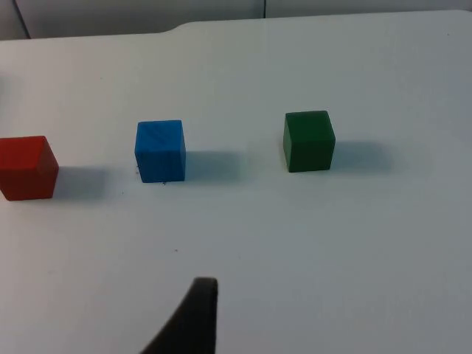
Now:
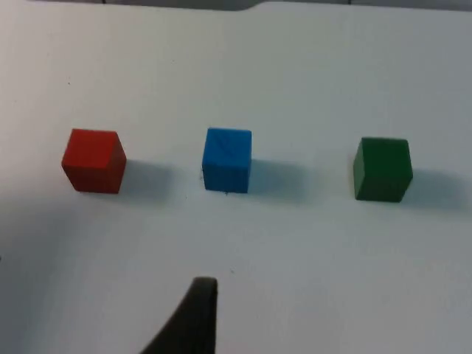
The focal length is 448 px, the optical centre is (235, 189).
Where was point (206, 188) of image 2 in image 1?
[143, 181]
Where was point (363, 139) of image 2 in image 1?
[287, 115]
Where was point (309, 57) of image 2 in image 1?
[230, 62]
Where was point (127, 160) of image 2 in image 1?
[60, 167]
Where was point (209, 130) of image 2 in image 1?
[140, 123]
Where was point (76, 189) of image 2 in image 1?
[8, 199]
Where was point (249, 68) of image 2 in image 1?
[175, 76]
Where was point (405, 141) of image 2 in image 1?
[325, 111]
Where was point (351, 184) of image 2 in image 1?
[283, 161]
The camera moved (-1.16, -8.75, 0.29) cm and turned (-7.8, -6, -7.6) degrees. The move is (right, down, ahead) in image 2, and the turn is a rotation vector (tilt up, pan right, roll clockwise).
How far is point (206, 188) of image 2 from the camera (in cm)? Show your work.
Match in image 1: (143, 181)
Lens distortion: small
With the camera's turn undone = (143, 181) rotated by (7.8, 6, 7.6) degrees = (196, 111)
Shift in y = 111 − 188 = -77 px
Pixels from centre = 111 − 189 = -78 px
Depth = (focal length × move down − pixels from centre × move ahead) / shift = (448 × (-8.75) − (-78) × 0.29) / (-77) = (-3920 − (-22.62)) / (-77) = -3897.38 / (-77) = 50.6 cm
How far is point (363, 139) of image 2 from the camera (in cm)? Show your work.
Match in image 1: (287, 115)
Lens distortion: small
With the camera's turn undone = (287, 115) rotated by (7.8, 6, 7.6) degrees = (352, 60)
Shift in y = 60 − 139 = -79 px
Pixels from centre = 60 − 189 = -129 px
Depth = (focal length × move down − pixels from centre × move ahead) / shift = (448 × (-8.75) − (-129) × 0.29) / (-79) = (-3920 − (-37.41)) / (-79) = -3882.59 / (-79) = 49.1 cm
